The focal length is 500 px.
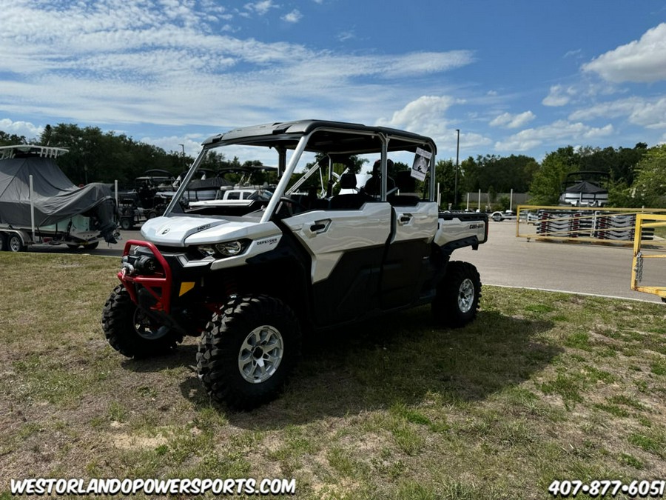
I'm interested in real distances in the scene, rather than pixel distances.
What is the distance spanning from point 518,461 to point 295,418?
61.6 inches

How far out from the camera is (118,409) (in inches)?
152

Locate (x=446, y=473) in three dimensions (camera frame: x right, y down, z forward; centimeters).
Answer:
(69, 136, 303)

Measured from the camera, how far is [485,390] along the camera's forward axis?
169 inches

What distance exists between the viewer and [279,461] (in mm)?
3156

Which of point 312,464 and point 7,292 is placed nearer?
point 312,464

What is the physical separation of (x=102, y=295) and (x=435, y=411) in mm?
5971

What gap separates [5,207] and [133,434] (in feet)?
44.3

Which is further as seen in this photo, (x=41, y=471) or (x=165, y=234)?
(x=165, y=234)

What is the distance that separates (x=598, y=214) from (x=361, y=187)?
1774 cm

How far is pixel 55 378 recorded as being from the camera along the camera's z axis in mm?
4469

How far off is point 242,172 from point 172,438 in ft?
8.91

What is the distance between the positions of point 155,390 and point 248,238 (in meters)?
1.60

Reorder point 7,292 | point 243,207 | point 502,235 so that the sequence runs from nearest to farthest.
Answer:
1. point 243,207
2. point 7,292
3. point 502,235

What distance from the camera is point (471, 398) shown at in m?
4.11

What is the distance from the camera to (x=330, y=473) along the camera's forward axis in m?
3.03

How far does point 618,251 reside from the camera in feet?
52.9

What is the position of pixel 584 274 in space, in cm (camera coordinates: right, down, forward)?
(560, 54, 1109)

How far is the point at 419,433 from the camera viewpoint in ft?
11.5

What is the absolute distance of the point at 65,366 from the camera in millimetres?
4805

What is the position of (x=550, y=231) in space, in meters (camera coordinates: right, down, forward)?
(8.64, -0.74, 19.86)

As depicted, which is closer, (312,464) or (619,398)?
(312,464)

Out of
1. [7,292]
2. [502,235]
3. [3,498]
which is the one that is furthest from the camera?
[502,235]
